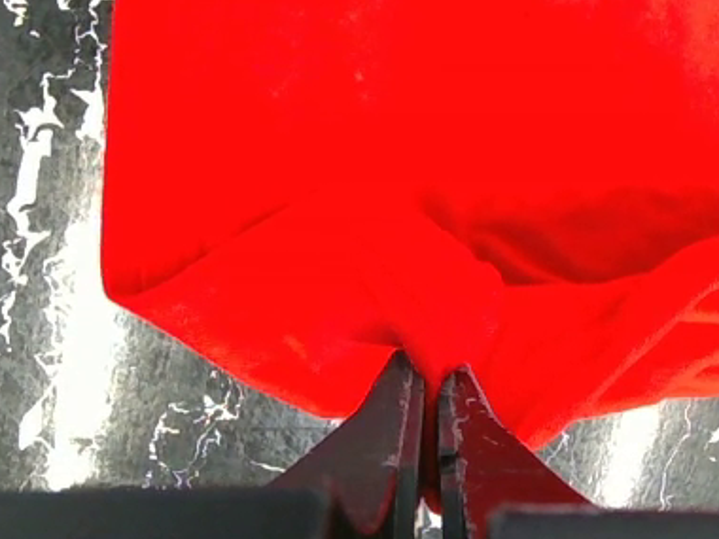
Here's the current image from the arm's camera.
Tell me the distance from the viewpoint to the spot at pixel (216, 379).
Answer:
about 26.0 centimetres
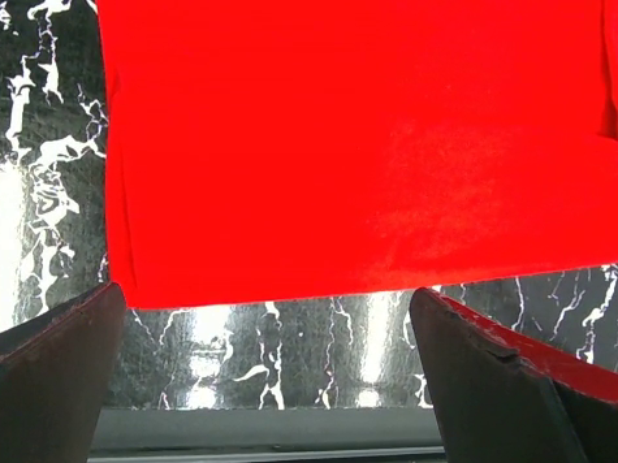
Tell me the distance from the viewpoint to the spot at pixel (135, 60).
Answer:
about 28.1 centimetres
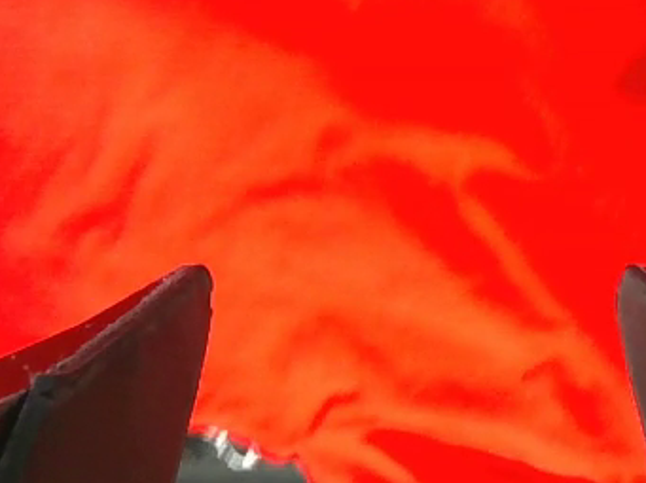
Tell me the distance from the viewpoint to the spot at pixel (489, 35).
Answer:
about 25.1 centimetres
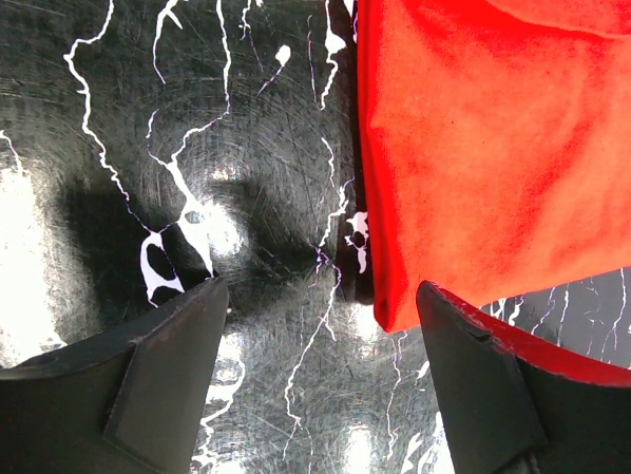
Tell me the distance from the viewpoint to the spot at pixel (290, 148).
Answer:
about 15.5 centimetres
